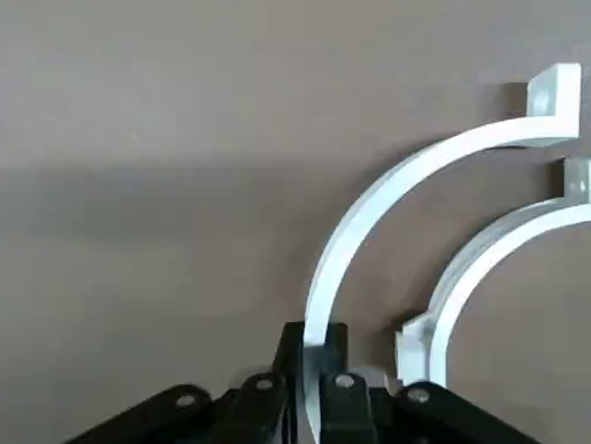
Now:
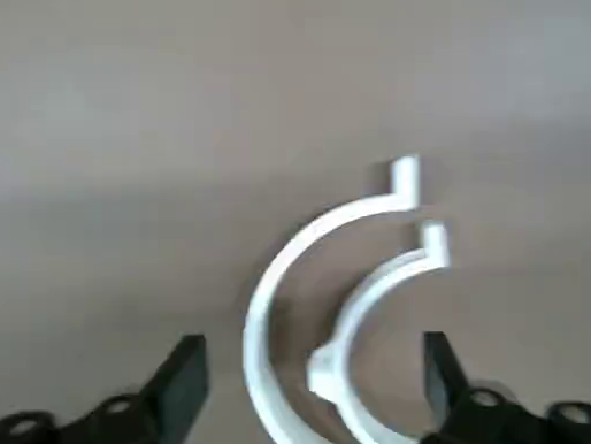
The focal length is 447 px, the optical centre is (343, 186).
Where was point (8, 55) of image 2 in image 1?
out of view
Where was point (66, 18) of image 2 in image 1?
out of view
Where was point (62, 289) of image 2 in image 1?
[70, 201]
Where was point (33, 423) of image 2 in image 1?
on the gripper
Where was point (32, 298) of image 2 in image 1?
[29, 210]
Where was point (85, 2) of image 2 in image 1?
out of view
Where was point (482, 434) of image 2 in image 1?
on the gripper
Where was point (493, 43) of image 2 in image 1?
out of view
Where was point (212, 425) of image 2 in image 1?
hidden
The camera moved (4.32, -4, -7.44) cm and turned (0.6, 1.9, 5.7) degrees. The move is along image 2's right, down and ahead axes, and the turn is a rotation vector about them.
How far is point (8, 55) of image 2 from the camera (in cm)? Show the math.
In image 1: out of view, so can't triangulate
Estimated depth ≈ 24.8 cm
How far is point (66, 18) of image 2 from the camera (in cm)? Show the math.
In image 1: out of view, so can't triangulate
Estimated depth ≈ 24.5 cm
